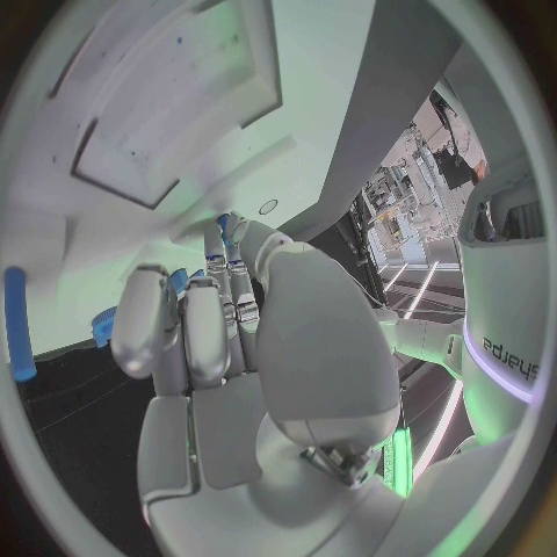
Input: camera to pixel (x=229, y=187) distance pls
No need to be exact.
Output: 4 inches
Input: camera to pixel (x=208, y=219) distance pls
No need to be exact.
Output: 5 inches
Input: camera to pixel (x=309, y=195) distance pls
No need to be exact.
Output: 8 inches
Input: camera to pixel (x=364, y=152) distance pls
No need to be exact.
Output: 7 inches
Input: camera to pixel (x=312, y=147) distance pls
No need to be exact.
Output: 5 inches
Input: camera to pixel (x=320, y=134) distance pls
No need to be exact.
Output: 4 inches
